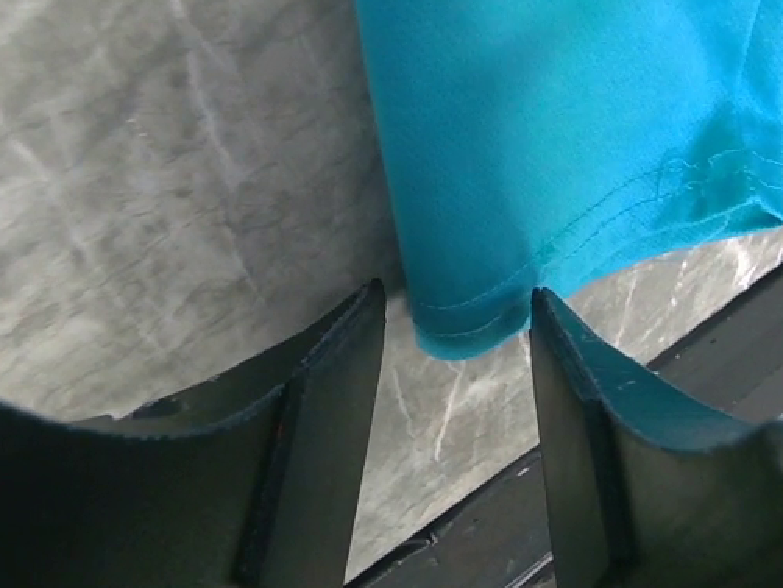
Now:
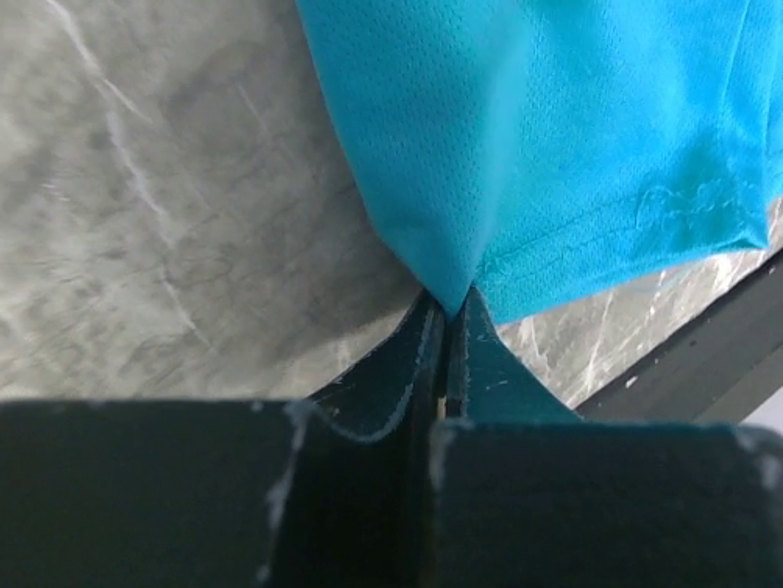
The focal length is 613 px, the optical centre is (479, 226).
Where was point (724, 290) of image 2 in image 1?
[743, 288]
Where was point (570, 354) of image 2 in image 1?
hidden
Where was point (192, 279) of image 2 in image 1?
[248, 225]
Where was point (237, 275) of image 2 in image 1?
[289, 224]
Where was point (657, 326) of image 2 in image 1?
[678, 319]
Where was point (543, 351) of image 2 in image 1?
hidden
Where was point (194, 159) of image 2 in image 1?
[258, 106]
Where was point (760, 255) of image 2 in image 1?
[779, 251]
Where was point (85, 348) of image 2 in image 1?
[147, 285]
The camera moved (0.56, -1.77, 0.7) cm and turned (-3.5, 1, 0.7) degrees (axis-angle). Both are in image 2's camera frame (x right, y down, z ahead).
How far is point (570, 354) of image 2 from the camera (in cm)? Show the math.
In image 1: hidden, so can't triangulate
Estimated depth ≈ 20.8 cm
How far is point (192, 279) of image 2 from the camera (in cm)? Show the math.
In image 1: (248, 225)
Lens distortion: small
With the camera's turn undone = (248, 225) rotated by (3.5, -1, -0.7) degrees = (235, 190)
Disparity in y = 190 − 279 = -89 px
Pixels from centre = 190 − 226 = -36 px
Depth = (focal length × move down − pixels from centre × move ahead) ÷ disparity = (613 × (-1.77) − (-36) × 0.7) ÷ (-89) = (-1085.01 − (-25.2)) ÷ (-89) = -1059.81 ÷ (-89) = 11.9 cm
